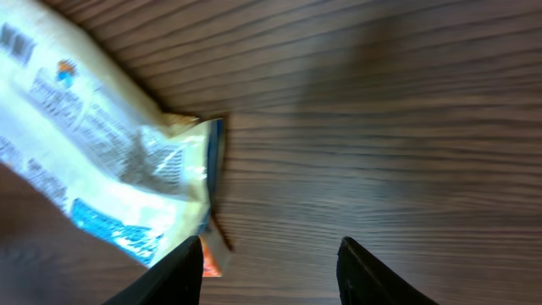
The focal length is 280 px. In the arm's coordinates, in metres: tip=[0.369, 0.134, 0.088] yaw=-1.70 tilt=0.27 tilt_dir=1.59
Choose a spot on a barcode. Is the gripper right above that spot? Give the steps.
Barcode: pixel (15, 42)
Going straight down, the gripper lands at: (307, 142)
Error right in the image ≈ -0.190 m
Error up in the image ≈ 0.057 m
Image right, in the arm's axes = (cos(yaw), sin(yaw)) = (cos(-1.70), sin(-1.70)) = (-0.129, -0.992)
Image up, in the arm's axes = (-sin(yaw), cos(yaw)) = (0.992, -0.129)
Move = error right × image right + error up × image up = -0.190 × (-0.129, -0.992) + 0.057 × (0.992, -0.129) = (0.081, 0.181) m
New position = tip + move = (0.369, 0.134) + (0.081, 0.181) = (0.450, 0.315) m
Length of the move = √(0.081² + 0.181²) = 0.198 m
Lined up (within 0.02 m)? 0.198 ≥ 0.02, so no
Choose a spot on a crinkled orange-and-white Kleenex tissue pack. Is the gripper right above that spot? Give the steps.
Crinkled orange-and-white Kleenex tissue pack: pixel (119, 159)
Going straight down, the gripper lands at: (307, 142)
Error right in the image ≈ -0.122 m
Error up in the image ≈ -0.015 m
Image right, in the arm's axes = (cos(yaw), sin(yaw)) = (cos(-1.70), sin(-1.70)) = (-0.129, -0.992)
Image up, in the arm's axes = (-sin(yaw), cos(yaw)) = (0.992, -0.129)
Move = error right × image right + error up × image up = -0.122 × (-0.129, -0.992) + (-0.015) × (0.992, -0.129) = (0.001, 0.123) m
New position = tip + move = (0.369, 0.134) + (0.001, 0.123) = (0.370, 0.257) m
Length of the move = √(0.001² + 0.123²) = 0.123 m
Lined up (within 0.02 m)? 0.123 ≥ 0.02, so no
